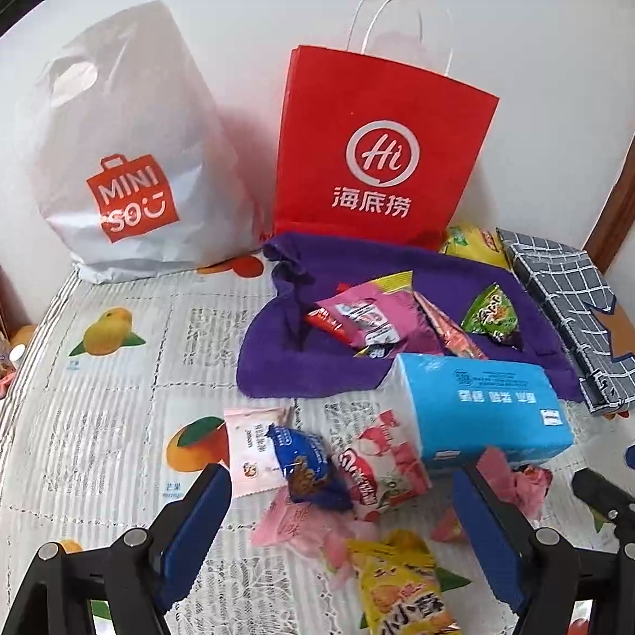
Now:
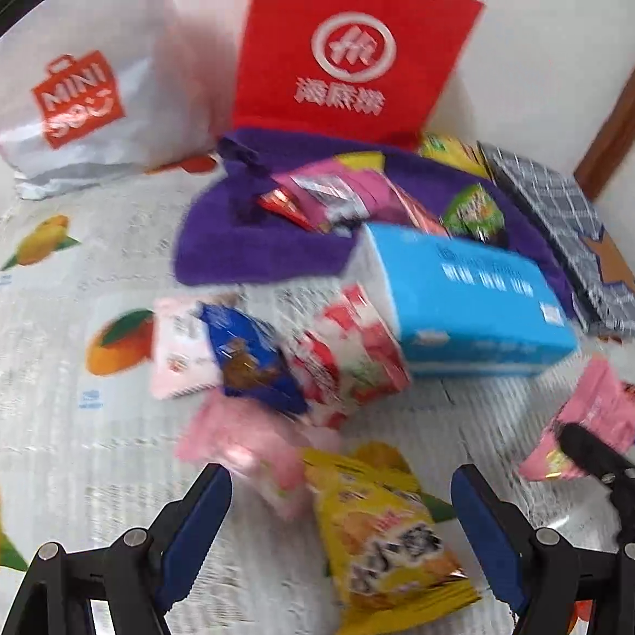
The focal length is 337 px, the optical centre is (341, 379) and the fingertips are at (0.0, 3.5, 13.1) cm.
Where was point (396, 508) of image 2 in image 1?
[414, 582]
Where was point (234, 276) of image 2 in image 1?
[290, 392]
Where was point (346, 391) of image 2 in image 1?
[381, 495]
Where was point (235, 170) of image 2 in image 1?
[285, 293]
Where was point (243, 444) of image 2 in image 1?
[304, 534]
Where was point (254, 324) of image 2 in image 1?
[309, 440]
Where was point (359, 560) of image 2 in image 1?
[387, 616]
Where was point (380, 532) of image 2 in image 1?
[402, 598]
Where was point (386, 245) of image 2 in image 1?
[413, 375]
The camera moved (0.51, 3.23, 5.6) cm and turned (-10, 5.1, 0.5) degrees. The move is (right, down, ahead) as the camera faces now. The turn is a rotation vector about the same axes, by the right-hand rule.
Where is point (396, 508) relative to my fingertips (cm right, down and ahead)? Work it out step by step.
Match in image 1: (414, 582)
Lens distortion: too large to triangulate
Estimated depth ≈ 12.2 cm
Right of the camera ≈ 2.1 cm
Down from the camera ≈ 5.0 cm
Offset = (right, down, depth) - fingertips = (2.1, 5.0, 12.2) - (0.0, 3.5, 13.1) = (2.1, 1.5, -0.9) cm
Between the fingers? maybe
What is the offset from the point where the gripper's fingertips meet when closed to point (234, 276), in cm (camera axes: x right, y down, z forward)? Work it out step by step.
Match in image 1: (290, 392)
Lens distortion: too large to triangulate
Estimated depth ≈ 21.0 cm
Right of the camera ≈ -7.2 cm
Down from the camera ≈ -6.9 cm
Offset = (right, down, depth) - fingertips = (-7.2, -6.9, 21.0) - (0.0, 3.5, 13.1) = (-7.2, -10.4, 7.9) cm
Between the fingers? no
